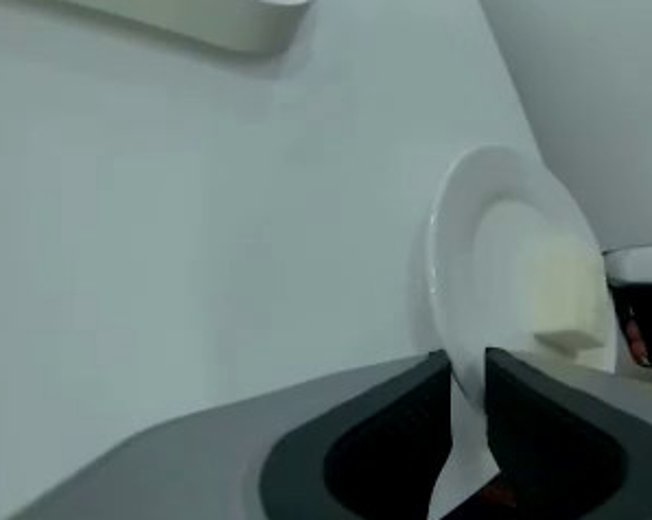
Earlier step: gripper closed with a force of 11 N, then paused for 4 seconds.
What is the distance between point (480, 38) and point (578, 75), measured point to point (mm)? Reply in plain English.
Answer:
Best guess: 192 mm.
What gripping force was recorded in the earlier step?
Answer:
11 N
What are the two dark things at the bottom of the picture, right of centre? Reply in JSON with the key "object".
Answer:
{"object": "gripper fingers"}
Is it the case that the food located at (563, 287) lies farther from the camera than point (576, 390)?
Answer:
yep
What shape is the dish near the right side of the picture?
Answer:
It is round, appearing as an oval from this angle.
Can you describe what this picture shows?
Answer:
A gripper with dark fingers is close to a white plate holding a pale, blocky item on a white surface, with part of another pale object at the top left.
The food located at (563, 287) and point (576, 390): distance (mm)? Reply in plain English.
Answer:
It's about 86 mm.
